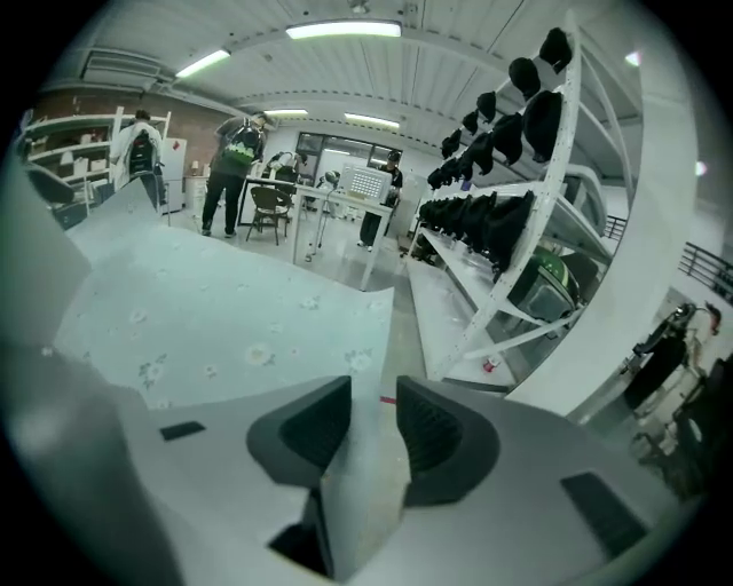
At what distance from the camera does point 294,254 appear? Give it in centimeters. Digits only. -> 152.3
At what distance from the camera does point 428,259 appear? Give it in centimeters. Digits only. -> 306.5
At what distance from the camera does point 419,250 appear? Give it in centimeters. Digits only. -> 291.3
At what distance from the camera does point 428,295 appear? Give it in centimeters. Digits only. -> 151.4
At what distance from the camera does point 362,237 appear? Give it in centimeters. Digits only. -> 272.5
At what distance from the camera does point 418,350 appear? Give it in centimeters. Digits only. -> 111.0
